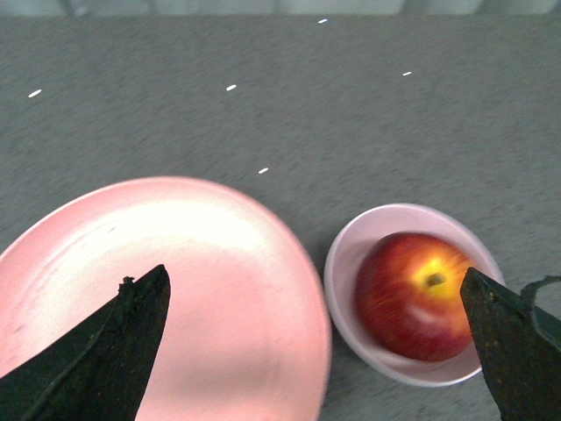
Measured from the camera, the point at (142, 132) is 32.0 cm away.
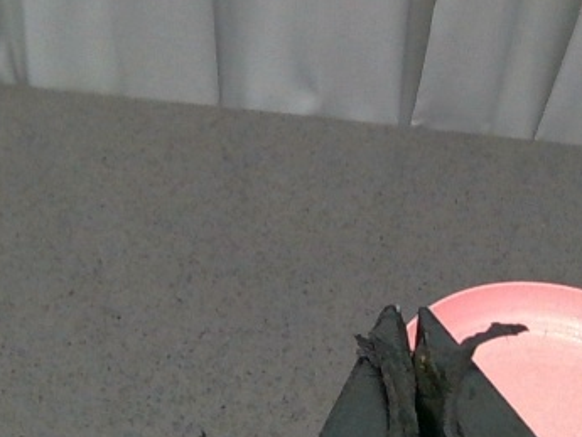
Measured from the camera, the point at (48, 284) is 49.2 cm away.
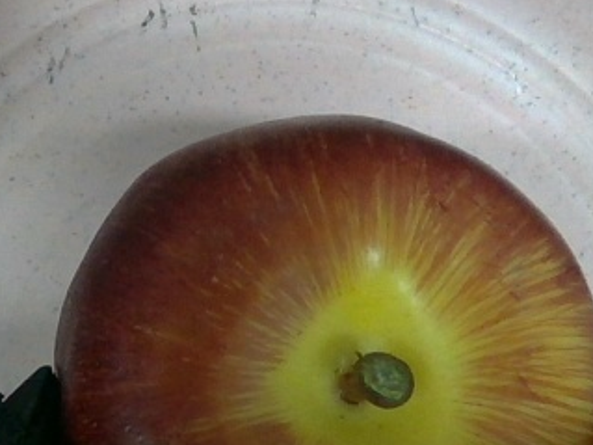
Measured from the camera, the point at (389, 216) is 8.8 cm away.
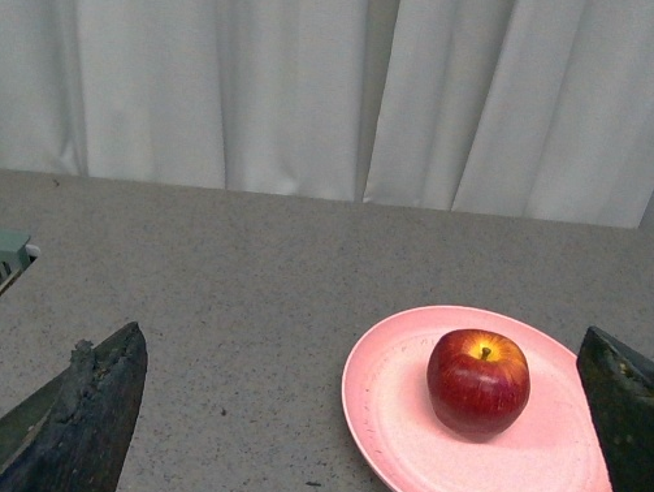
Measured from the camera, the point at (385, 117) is 67.1 cm away.
